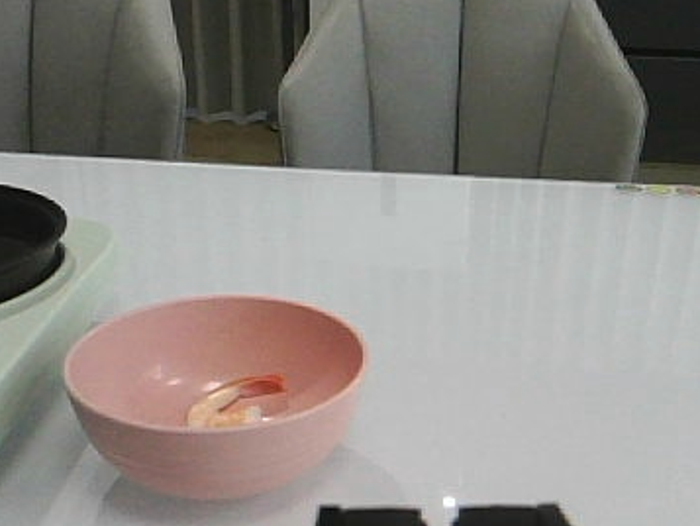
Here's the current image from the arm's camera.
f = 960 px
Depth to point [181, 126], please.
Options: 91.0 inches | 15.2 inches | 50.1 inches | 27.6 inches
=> 50.1 inches
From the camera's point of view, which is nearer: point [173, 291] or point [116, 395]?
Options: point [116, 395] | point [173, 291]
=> point [116, 395]
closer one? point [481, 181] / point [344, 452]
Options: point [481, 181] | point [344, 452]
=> point [344, 452]
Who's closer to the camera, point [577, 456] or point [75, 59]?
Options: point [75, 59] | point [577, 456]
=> point [577, 456]
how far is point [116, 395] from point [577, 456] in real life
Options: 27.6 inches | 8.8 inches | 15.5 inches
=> 8.8 inches
